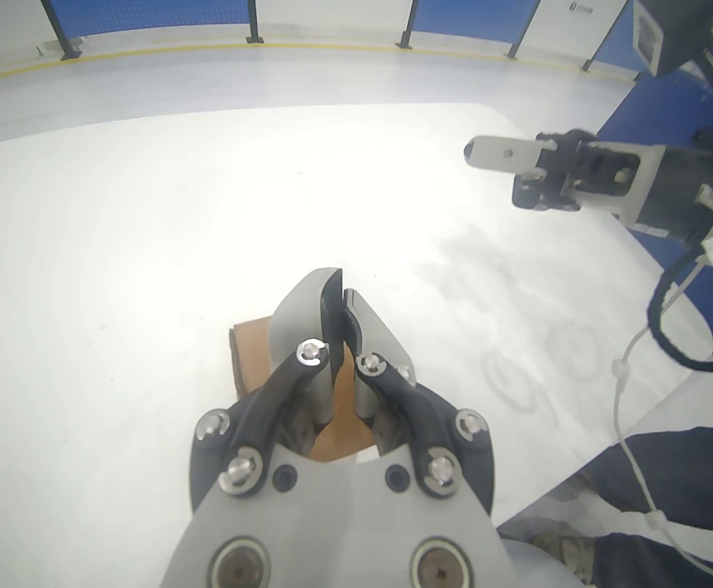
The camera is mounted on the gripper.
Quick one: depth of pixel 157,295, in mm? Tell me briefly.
Measured from the camera, pixel 157,295 is 245 mm away.
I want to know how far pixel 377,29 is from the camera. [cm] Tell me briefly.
The camera sees pixel 377,29 at a depth of 229.1 cm.
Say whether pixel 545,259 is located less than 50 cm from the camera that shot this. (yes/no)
Yes.
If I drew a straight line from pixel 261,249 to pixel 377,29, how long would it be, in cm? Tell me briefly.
The 3D distance between pixel 261,249 and pixel 377,29 comes to 311.9 cm.
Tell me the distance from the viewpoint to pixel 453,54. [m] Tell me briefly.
Relative to the camera, pixel 453,54 sits at a depth of 2.631 m.
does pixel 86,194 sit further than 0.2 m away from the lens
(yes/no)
Yes.
